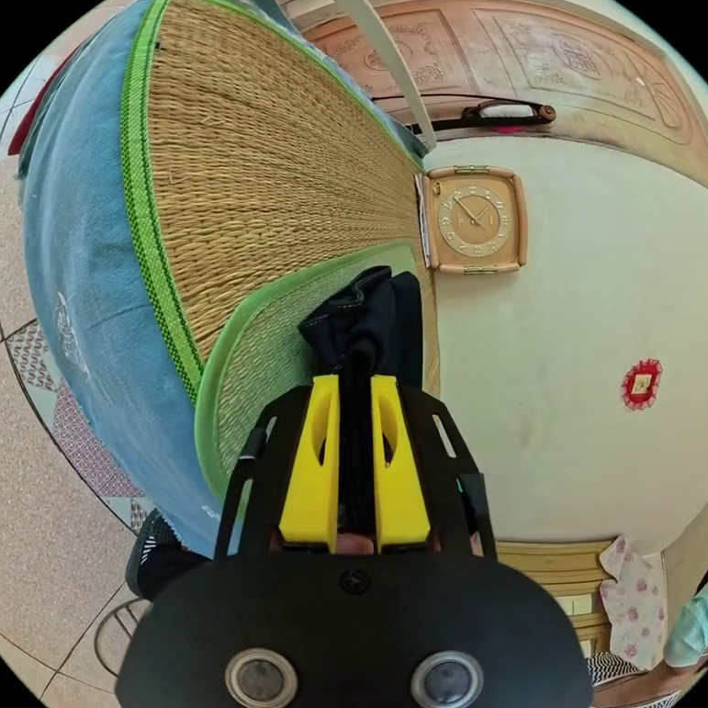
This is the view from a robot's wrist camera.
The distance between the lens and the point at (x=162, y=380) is 159 millimeters.
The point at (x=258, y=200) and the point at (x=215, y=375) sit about 163 millimeters from each other.
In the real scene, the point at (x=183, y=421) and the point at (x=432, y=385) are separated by 1204 millimeters, point to point.
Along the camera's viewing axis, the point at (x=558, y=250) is 909 millimeters out.
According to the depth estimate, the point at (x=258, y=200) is 211 millimeters from the camera.
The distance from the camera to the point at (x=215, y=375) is 169 millimeters.
